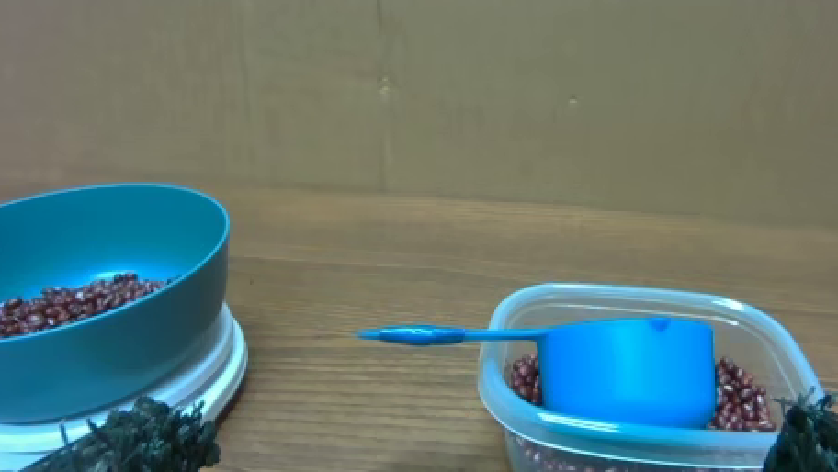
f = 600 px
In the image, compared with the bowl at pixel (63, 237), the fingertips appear lower.
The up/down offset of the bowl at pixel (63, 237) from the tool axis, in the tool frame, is 10cm down.
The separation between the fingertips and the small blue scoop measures 18cm.
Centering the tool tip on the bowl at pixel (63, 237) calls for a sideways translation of 28cm left.
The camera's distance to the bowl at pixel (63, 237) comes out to 38cm.
